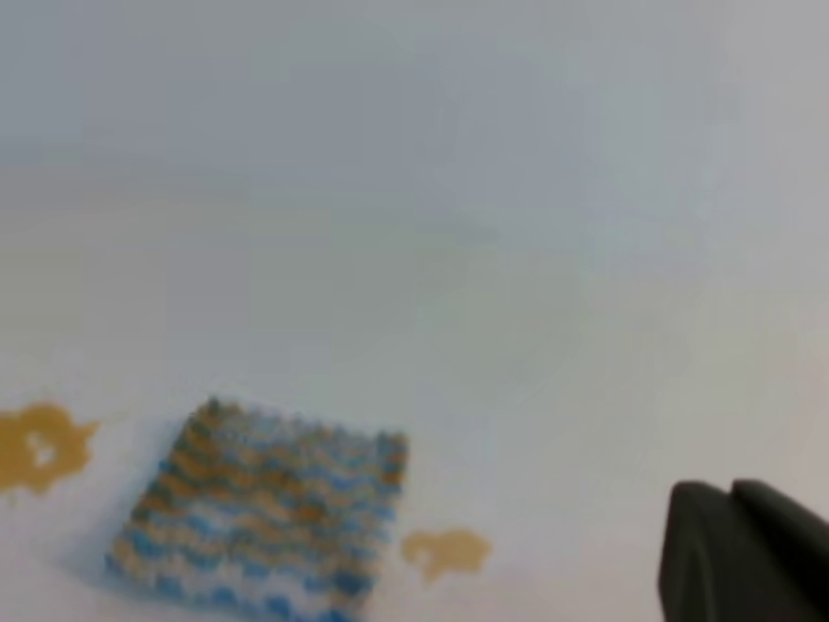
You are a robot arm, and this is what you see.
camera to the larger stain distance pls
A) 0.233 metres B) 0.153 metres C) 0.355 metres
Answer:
C
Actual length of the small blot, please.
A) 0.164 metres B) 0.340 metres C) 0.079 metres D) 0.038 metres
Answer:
D
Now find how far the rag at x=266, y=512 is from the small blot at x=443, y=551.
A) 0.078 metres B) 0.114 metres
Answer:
A
